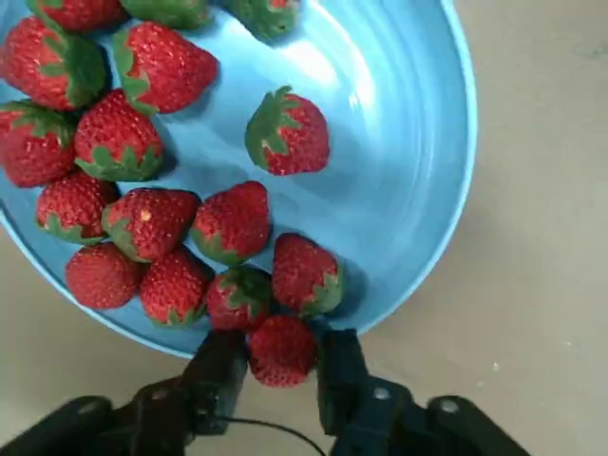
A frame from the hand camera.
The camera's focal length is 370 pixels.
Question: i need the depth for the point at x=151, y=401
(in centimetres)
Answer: 9.7 cm

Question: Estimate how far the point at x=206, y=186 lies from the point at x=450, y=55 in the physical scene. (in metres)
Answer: 0.112 m

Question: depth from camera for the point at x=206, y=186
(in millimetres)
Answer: 169 mm

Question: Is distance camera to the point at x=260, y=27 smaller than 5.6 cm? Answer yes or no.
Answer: no

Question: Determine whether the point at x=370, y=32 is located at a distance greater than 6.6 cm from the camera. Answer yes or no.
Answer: yes

